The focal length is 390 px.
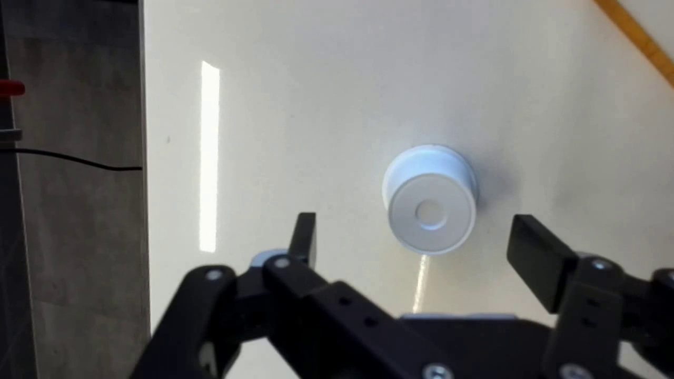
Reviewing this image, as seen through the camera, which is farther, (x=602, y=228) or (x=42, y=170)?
(x=42, y=170)

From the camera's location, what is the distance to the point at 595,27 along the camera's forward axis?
180mm

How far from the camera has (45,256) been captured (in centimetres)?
146.6

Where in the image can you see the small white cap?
(431, 210)

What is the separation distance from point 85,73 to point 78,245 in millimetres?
622

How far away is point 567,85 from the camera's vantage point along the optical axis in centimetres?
18.7

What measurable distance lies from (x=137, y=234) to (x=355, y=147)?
1.356m

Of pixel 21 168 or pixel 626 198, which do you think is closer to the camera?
pixel 626 198

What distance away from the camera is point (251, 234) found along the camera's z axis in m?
0.237

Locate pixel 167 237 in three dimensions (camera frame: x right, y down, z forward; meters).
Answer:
(-0.111, 0.030, 0.251)

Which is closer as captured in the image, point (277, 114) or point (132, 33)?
point (277, 114)

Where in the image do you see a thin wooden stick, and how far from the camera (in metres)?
(640, 39), 0.177 metres

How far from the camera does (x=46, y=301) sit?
1517 mm

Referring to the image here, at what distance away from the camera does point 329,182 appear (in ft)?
0.722

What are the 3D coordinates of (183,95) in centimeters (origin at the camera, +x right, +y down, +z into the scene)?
(-9.1, -5.6, 22.6)

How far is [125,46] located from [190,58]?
1200mm

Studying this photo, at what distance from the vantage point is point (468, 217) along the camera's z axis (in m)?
0.164

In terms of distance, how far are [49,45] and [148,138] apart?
137.2 cm

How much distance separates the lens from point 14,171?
4.543 feet
